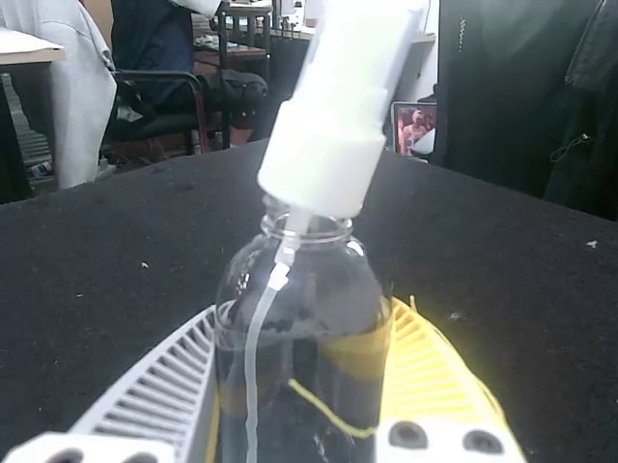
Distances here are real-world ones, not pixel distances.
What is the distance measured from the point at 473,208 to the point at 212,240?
9.42 inches

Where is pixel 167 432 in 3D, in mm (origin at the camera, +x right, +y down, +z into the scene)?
(-24, 38, 82)

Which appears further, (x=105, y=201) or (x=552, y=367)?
(x=105, y=201)

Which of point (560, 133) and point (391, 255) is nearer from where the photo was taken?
point (391, 255)

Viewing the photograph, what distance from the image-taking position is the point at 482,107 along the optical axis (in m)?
0.658

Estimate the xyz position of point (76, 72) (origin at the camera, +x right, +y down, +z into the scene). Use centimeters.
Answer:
(-78.1, -54.2, 155.6)

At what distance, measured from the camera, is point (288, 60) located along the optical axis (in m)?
2.271

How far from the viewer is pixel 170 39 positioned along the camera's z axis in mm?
1816

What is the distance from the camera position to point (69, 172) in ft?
5.524

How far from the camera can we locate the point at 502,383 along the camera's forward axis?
0.229m

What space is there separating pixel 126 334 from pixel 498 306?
0.750ft

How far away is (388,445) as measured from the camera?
0.074 metres

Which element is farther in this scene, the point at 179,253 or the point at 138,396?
the point at 179,253

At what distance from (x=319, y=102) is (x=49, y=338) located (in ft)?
0.750

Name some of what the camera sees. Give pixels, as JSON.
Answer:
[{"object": "held bottle", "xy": [290, 386]}]

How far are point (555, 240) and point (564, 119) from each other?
0.272 m

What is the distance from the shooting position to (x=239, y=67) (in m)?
2.290

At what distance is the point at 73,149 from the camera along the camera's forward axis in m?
1.646
